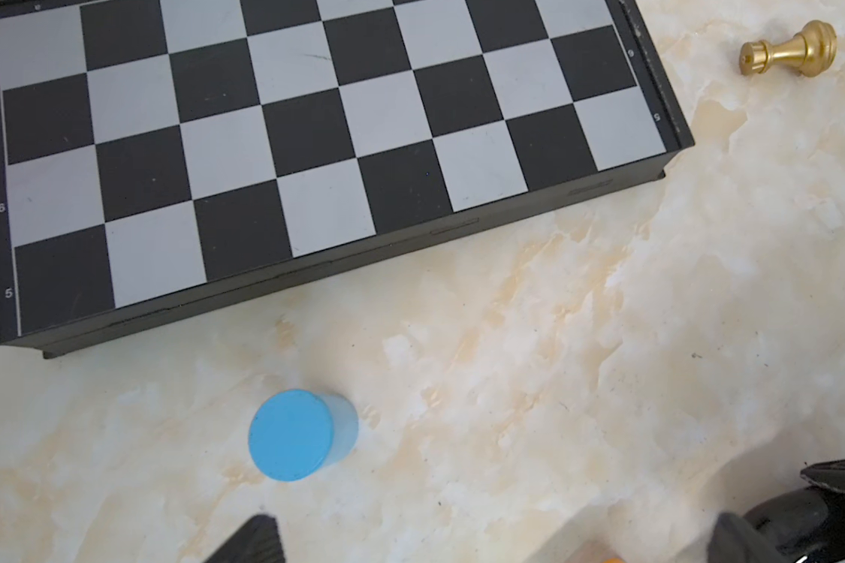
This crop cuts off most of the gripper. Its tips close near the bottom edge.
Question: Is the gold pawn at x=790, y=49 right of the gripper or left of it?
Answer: Right

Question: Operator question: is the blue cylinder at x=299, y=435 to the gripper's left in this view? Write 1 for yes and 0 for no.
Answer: 1

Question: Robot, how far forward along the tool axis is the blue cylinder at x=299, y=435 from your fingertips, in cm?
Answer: 7.2 centimeters

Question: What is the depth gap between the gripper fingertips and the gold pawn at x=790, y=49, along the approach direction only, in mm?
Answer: 254 millimeters

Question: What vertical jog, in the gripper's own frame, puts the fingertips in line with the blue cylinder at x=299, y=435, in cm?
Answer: 4.6 centimeters down

